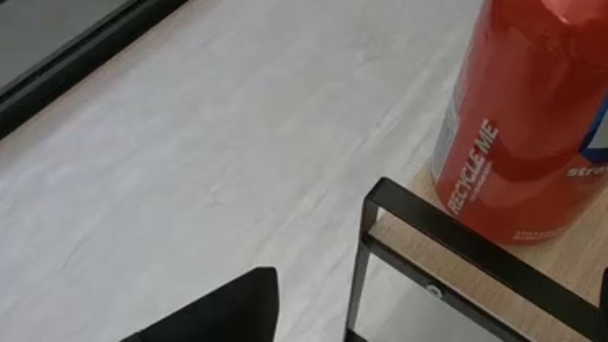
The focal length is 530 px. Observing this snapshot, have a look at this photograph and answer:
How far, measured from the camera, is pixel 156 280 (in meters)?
0.355

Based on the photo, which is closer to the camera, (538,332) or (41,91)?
(538,332)

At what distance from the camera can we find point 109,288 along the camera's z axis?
35.4cm

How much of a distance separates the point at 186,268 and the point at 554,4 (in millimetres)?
294

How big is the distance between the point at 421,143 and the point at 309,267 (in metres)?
0.133

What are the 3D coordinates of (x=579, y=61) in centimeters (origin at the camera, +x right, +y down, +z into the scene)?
(6.5, -2.6, 11.9)

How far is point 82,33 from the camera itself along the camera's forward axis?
460mm

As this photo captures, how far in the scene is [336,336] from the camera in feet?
1.084

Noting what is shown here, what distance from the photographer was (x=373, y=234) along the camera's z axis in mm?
208

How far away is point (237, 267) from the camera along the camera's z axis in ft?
1.175

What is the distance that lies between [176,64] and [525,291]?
14.27 inches

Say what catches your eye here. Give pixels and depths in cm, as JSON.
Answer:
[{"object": "red can", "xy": [589, 60], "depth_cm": 11.7}]

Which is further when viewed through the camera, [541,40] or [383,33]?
[383,33]

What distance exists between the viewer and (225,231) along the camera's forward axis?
0.373 metres

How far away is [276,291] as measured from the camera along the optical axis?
10.8 cm

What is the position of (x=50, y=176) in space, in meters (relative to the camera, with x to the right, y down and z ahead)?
(-0.174, 0.005, 0.400)

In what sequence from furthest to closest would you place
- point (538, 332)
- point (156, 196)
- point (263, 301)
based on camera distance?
point (156, 196) > point (538, 332) > point (263, 301)

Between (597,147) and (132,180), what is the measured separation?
327 mm
